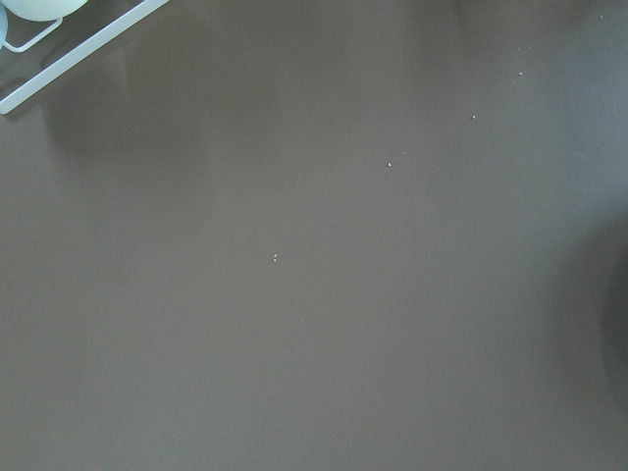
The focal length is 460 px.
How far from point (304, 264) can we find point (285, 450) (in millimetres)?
140

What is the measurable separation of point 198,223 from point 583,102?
306mm

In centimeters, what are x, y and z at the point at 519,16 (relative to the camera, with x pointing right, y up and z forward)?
(15.7, 17.0, 34.8)

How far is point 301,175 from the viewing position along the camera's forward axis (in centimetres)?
34.8

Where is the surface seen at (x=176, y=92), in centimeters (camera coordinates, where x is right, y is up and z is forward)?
(-10.7, 11.2, 35.2)

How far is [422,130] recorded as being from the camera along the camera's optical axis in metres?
0.347

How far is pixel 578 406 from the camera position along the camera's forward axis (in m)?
0.338

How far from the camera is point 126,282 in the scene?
34.8 centimetres

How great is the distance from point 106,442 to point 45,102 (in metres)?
0.265

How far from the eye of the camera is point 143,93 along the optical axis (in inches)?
13.87

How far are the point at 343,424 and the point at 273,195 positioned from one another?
0.180 m

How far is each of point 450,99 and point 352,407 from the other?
24.4 cm

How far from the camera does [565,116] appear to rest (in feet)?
1.133

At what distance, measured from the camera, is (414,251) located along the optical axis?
34.4 cm

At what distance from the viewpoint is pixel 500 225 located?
1.128 ft

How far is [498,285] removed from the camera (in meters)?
0.342

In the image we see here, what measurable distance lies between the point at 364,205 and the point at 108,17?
0.246 metres

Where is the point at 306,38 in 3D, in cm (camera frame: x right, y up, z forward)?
(-0.6, 15.3, 35.1)
